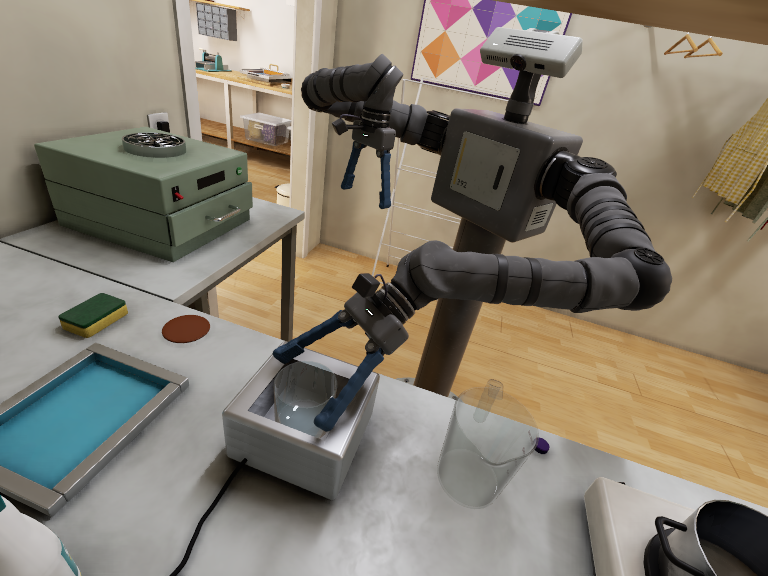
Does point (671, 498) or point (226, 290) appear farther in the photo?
point (226, 290)

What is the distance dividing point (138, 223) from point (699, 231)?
2.795 m

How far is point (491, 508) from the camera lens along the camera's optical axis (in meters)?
0.573

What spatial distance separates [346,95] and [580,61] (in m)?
1.784

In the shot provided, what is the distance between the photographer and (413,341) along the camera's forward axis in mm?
2214

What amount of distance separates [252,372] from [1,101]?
2.901 feet

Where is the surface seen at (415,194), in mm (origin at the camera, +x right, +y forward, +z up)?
(219, 2630, 650)

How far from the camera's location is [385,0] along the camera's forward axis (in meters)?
2.140

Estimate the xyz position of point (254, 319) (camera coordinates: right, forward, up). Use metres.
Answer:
(-0.737, 2.152, -0.179)

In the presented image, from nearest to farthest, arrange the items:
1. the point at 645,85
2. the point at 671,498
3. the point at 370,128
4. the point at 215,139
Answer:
the point at 671,498, the point at 370,128, the point at 645,85, the point at 215,139

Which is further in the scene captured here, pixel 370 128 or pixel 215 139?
pixel 215 139

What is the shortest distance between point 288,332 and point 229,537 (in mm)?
1179

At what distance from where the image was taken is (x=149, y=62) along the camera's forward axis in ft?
3.933

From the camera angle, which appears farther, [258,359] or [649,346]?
[649,346]

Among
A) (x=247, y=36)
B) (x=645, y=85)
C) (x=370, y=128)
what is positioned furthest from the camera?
(x=247, y=36)

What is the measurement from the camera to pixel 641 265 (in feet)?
1.860

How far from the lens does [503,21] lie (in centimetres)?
201.2

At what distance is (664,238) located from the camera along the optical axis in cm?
230.4

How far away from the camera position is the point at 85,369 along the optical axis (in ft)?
2.177

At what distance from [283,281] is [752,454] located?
8.016 feet

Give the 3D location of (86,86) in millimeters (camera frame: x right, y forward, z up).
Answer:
(-820, 1042, 555)

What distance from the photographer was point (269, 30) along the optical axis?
4266 millimetres

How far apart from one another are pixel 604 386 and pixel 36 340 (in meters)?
2.433
